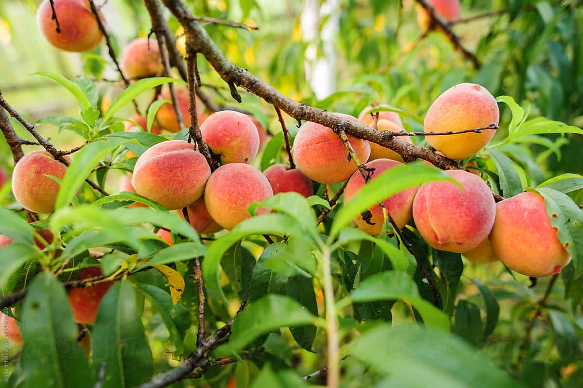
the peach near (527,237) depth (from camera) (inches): 19.1
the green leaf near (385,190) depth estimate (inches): 14.4
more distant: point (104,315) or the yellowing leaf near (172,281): yellowing leaf near (172,281)
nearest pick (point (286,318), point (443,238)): point (286,318)
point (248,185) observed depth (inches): 20.1
